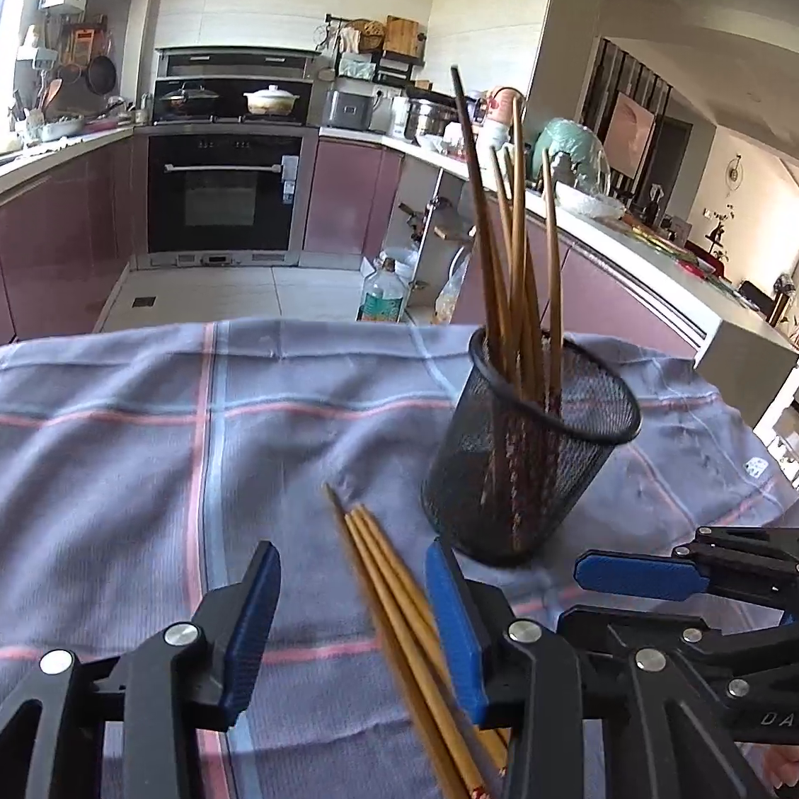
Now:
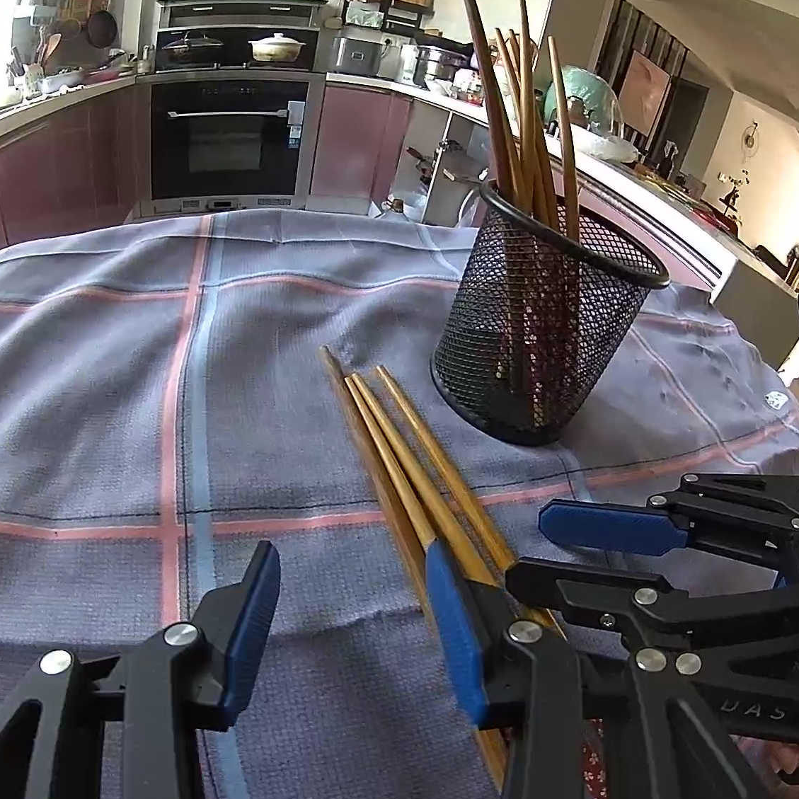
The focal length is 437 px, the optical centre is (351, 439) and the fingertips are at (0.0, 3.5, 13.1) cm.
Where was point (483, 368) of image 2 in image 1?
[469, 498]
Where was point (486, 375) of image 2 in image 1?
[472, 504]
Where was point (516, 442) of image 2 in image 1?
[498, 565]
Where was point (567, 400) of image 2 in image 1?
[546, 525]
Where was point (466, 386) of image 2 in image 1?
[453, 516]
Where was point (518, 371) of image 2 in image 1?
[500, 501]
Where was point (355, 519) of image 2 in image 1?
[356, 648]
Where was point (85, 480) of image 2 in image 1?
[123, 613]
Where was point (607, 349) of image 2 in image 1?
[584, 481]
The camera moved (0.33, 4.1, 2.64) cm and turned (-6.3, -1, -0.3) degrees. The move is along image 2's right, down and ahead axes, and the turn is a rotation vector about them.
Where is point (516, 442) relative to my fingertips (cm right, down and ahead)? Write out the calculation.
In image 1: (498, 565)
Lens distortion: too large to triangulate
Estimated depth ≈ 19.0 cm
Right of the camera ≈ 7.6 cm
Down from the camera ≈ 0.1 cm
From the fingertips = (right, down, depth) − fingertips = (7.6, 0.1, 19.0) − (0.0, 3.5, 13.1) = (7.6, -3.4, 5.9) cm
Between the fingers? no
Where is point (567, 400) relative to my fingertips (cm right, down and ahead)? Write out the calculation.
In image 1: (546, 525)
Lens distortion: too large to triangulate
Estimated depth ≈ 17.5 cm
Right of the camera ≈ 9.5 cm
Down from the camera ≈ -1.7 cm
From the fingertips = (right, down, depth) − fingertips = (9.5, -1.7, 17.5) − (0.0, 3.5, 13.1) = (9.5, -5.2, 4.4) cm
Between the fingers? no
